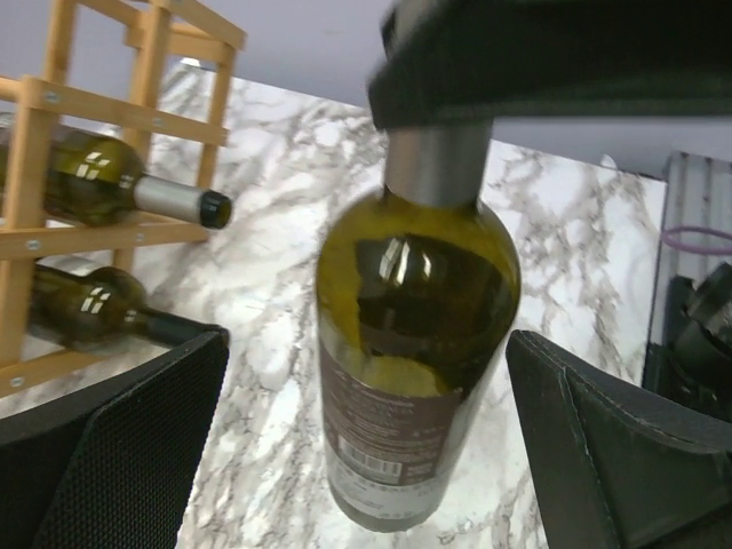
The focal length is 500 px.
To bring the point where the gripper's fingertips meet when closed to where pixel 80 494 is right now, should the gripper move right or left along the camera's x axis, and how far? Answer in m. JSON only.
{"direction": "left", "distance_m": 0.047}

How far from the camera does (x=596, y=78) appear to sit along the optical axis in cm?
9.8

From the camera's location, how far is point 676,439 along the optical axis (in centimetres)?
6.7

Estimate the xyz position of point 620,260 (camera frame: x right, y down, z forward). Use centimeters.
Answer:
(27.9, -1.6, 52.7)

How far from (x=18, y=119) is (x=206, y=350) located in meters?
0.307

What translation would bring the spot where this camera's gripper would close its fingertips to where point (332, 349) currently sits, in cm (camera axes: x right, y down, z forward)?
(-1.2, 0.5, 2.2)

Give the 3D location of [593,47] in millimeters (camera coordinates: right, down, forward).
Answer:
(45, -45, 95)

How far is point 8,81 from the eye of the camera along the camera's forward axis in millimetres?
351

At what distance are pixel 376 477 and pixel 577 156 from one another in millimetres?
602

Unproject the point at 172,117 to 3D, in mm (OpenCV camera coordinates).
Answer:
(-179, -145, 467)

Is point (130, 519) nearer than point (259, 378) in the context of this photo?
Yes

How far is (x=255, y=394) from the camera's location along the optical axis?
45.2 cm

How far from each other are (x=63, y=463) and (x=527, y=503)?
0.385m

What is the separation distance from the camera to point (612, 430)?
0.267 feet

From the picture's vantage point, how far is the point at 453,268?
0.472ft

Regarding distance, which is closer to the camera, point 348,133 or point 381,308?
point 381,308

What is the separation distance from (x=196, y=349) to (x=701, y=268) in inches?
21.62

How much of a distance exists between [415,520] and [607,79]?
0.228 metres

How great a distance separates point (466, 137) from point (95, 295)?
0.367 metres

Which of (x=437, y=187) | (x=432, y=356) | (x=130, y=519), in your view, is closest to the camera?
(x=130, y=519)

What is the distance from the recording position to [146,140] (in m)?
0.450

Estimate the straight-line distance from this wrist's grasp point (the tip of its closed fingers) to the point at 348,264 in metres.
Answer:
0.024

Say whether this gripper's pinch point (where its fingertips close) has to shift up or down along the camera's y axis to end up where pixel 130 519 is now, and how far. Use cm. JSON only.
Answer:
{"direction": "down", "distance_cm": 2.7}

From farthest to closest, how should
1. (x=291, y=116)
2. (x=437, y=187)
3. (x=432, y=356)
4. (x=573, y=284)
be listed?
(x=291, y=116) → (x=573, y=284) → (x=432, y=356) → (x=437, y=187)

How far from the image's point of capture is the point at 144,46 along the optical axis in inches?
17.03

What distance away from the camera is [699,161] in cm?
61.1

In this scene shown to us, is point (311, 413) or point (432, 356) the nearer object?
point (432, 356)
